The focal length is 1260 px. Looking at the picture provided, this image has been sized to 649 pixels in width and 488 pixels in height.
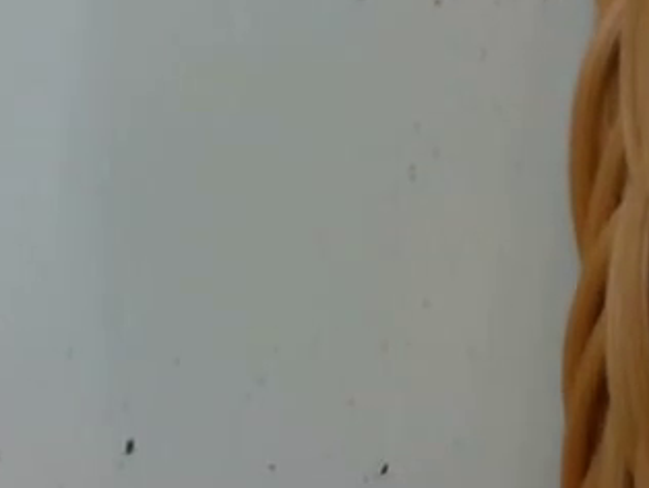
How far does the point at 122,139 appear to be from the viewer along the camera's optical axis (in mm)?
133

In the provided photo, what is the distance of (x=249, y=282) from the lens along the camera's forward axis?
140 mm

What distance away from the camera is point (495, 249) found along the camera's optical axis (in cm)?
15.0

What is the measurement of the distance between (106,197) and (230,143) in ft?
0.050

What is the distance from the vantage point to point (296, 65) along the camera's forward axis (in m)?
0.142

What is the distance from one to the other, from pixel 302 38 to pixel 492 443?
0.052 m

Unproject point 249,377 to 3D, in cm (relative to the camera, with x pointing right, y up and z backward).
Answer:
(-0.8, -1.5, -14.0)

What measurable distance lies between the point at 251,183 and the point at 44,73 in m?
0.025

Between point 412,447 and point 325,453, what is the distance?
11mm

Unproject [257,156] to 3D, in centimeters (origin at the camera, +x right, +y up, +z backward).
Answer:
(-0.7, 1.0, -14.0)

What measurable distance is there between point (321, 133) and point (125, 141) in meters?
0.023

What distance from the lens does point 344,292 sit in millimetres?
145

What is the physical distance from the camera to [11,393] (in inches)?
5.05

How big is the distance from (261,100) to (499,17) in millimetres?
31

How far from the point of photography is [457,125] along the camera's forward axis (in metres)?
0.149

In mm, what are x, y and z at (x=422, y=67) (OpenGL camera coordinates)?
(11, 20, -148)

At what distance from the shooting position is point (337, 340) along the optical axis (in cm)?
14.4

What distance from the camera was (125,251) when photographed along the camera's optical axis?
13.3 cm
